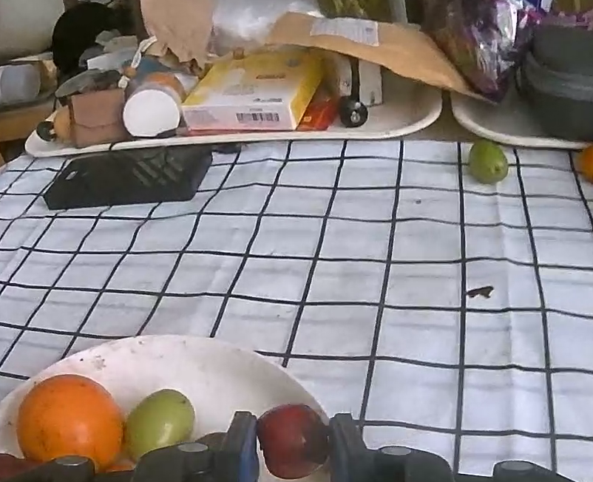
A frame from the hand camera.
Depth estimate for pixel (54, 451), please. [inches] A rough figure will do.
8 inches

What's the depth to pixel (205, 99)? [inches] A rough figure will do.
20 inches

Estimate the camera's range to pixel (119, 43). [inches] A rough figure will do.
29 inches

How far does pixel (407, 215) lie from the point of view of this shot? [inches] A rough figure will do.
15 inches

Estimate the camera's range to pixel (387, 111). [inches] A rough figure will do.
19 inches

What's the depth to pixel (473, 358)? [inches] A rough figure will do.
11 inches

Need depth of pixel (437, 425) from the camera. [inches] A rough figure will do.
10 inches

